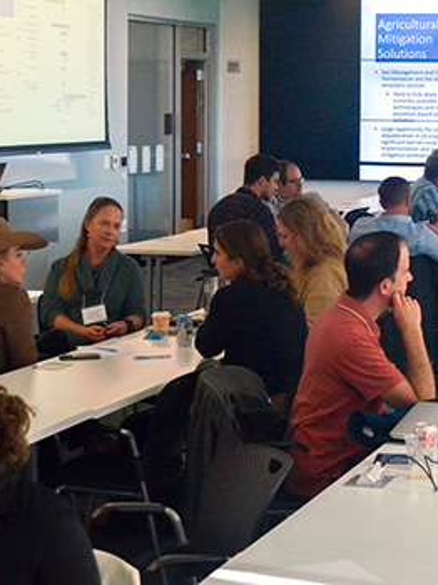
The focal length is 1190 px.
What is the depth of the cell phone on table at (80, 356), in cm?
503.5
